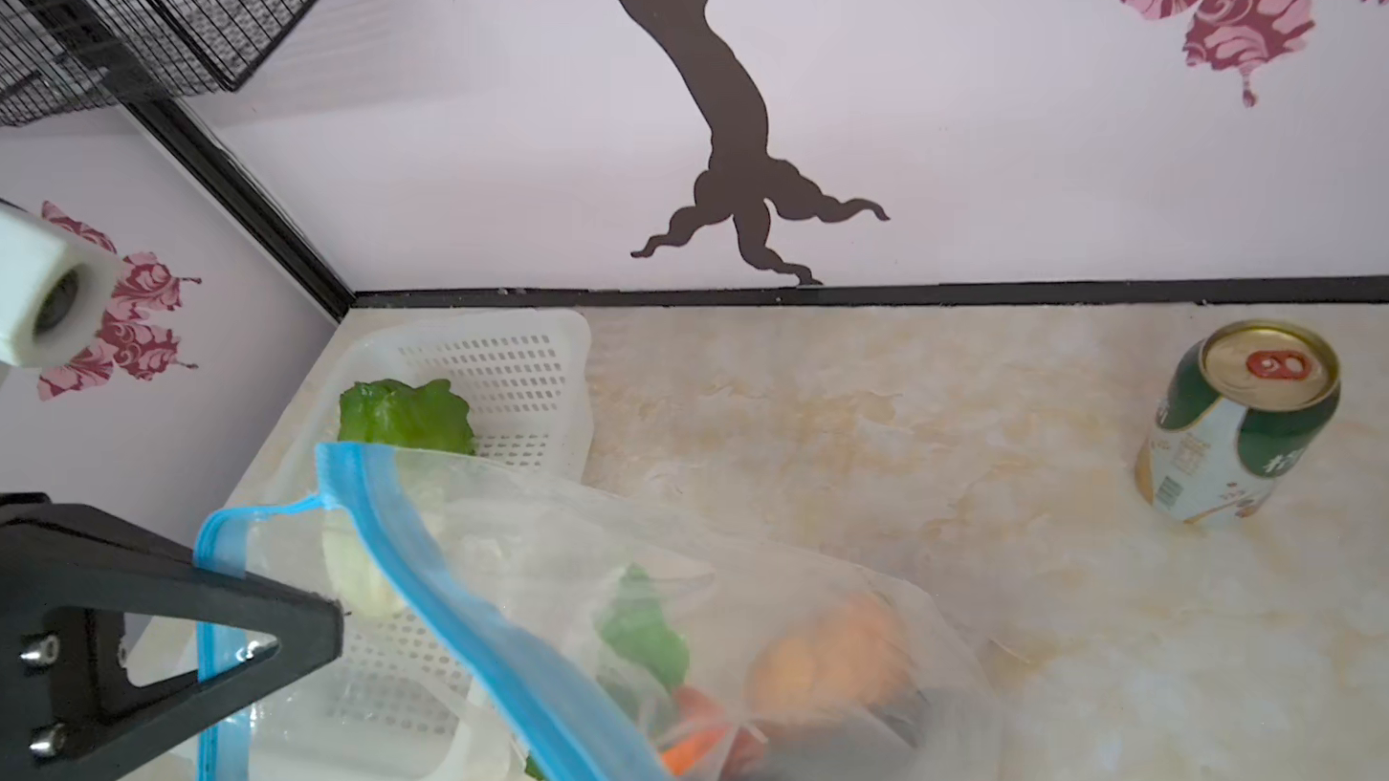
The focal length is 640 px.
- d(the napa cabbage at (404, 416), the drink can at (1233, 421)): 0.533 m
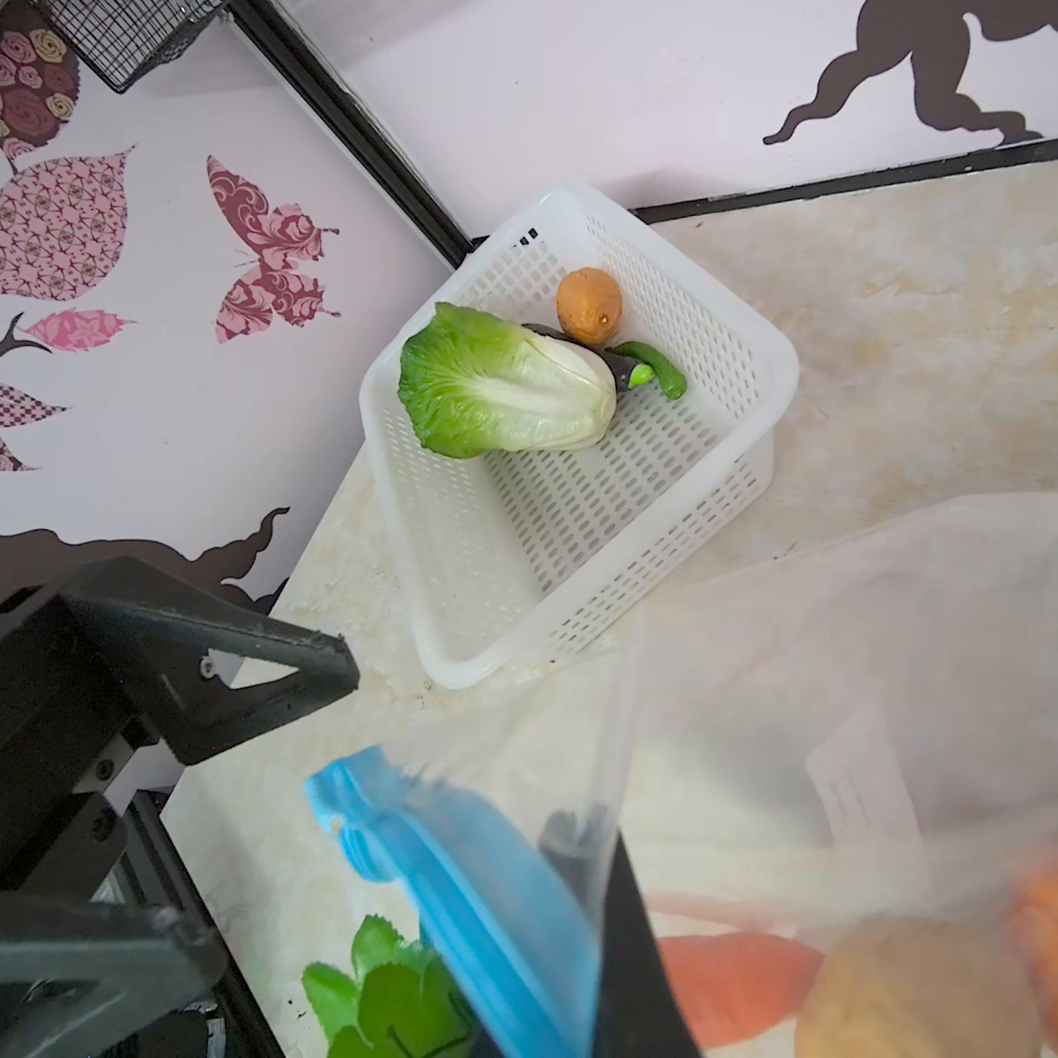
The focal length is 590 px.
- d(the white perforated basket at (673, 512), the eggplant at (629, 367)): 0.198 m
